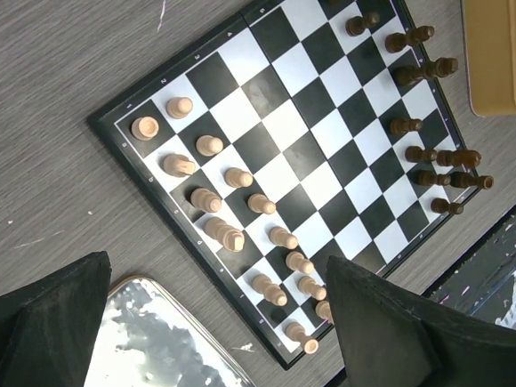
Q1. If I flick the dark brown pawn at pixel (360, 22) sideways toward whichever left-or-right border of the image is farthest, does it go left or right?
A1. Left

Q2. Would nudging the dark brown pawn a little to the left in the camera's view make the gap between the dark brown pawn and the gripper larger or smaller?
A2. Smaller

